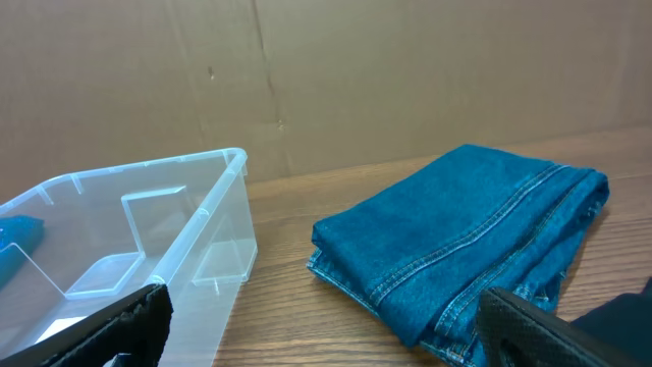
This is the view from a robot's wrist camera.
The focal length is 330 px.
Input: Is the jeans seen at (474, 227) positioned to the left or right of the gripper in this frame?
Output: Right
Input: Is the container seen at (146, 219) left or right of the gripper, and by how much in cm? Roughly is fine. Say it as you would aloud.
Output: Twenty-four centimetres to the left
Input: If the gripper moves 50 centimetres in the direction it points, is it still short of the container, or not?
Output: No
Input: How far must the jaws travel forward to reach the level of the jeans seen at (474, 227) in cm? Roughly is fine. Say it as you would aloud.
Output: Twenty-one centimetres
